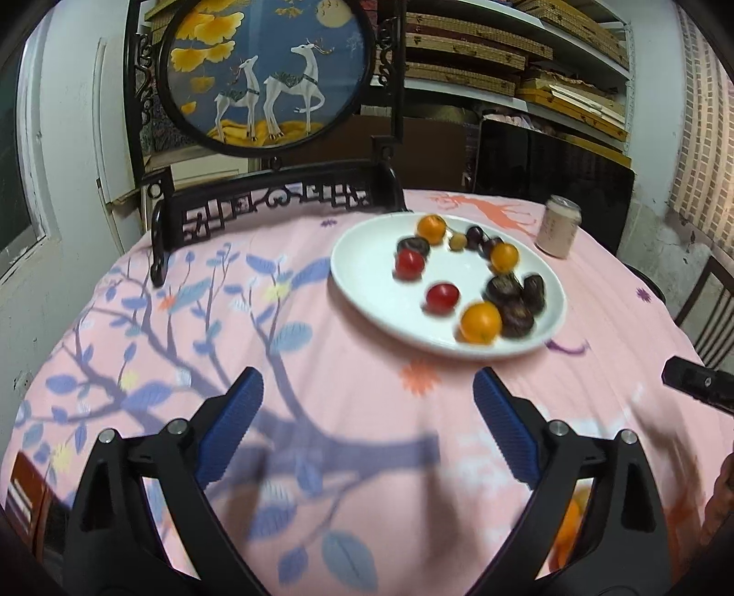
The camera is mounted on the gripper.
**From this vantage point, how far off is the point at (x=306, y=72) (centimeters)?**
Depth: 29.0 centimeters.

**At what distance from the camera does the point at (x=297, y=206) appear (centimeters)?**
It's 45.9 centimeters away.

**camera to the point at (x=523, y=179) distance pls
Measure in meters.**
That's 0.971 meters.

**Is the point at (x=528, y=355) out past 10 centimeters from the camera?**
Yes

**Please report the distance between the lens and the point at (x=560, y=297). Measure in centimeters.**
24.2 centimeters from the camera.

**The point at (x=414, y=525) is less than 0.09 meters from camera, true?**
No

